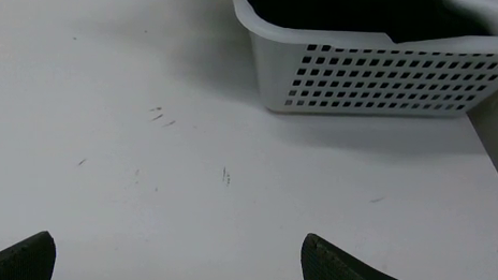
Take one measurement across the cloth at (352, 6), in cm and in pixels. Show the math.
True size ≈ 13.8 cm
Edges: (251, 4), (451, 8)
Size in pixels = √((451 - 251)² + (8 - 4)²) = 200 px
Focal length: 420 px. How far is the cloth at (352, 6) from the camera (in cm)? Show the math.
Distance from the camera = focal length · true size / size in pixels = 420 · 13.8 / 200 = 29.0 cm
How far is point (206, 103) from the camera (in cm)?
38.4
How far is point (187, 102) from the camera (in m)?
0.383
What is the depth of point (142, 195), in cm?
32.0
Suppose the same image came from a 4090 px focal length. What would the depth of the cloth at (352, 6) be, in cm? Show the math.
Distance from the camera = focal length · true size / size in pixels = 4090 · 13.8 / 200 = 282.2 cm
